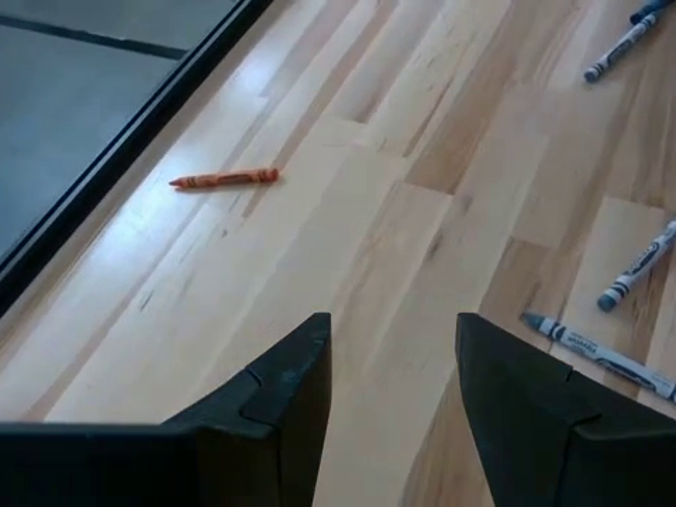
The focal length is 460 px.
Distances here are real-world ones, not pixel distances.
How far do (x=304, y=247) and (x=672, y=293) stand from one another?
222mm

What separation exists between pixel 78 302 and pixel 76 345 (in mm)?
36

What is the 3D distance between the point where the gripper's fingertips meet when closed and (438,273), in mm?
179

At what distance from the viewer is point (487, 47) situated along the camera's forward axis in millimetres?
377

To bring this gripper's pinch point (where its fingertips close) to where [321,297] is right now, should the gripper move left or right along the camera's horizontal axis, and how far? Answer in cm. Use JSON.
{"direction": "left", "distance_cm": 2.5}

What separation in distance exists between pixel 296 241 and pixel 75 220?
0.644 feet

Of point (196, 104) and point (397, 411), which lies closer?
point (397, 411)

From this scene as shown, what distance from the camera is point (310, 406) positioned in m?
0.076

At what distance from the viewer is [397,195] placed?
321 mm

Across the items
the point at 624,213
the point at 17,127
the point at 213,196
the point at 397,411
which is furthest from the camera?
the point at 17,127

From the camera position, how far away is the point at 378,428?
0.801 ft

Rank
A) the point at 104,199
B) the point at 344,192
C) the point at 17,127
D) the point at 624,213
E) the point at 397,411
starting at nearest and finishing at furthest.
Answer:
1. the point at 397,411
2. the point at 624,213
3. the point at 344,192
4. the point at 104,199
5. the point at 17,127

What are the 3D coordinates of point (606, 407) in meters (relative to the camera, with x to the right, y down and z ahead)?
(0.037, 0.021, 0.061)

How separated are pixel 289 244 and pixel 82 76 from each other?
7.966 ft

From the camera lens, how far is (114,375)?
0.302 m

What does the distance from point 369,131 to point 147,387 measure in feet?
0.792

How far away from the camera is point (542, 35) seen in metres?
0.368

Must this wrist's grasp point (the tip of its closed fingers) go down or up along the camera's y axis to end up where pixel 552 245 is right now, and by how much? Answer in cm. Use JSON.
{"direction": "up", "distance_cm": 2.5}

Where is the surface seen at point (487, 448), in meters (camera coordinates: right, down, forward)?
(0.028, 0.037, 0.085)

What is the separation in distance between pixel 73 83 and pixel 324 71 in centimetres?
231.5

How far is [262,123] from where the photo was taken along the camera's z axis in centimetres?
39.5

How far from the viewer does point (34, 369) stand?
0.319m

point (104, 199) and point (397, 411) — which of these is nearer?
point (397, 411)

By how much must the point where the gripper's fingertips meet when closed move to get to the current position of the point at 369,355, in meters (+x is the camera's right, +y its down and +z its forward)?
(0.004, 0.040, 0.158)

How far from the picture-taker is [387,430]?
0.243 m

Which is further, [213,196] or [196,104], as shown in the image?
[196,104]

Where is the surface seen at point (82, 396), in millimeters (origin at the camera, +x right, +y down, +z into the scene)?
(-165, 92, 299)
